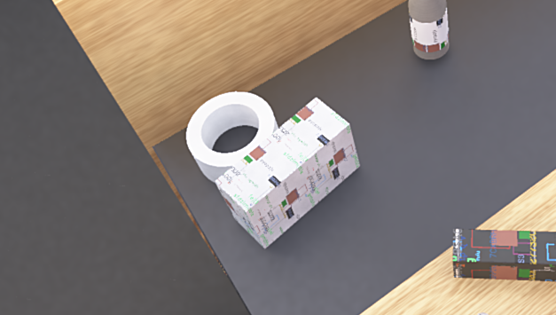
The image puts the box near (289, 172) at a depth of 35.7 in.
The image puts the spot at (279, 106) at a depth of 42.6 in.
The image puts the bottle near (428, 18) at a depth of 39.5 in.
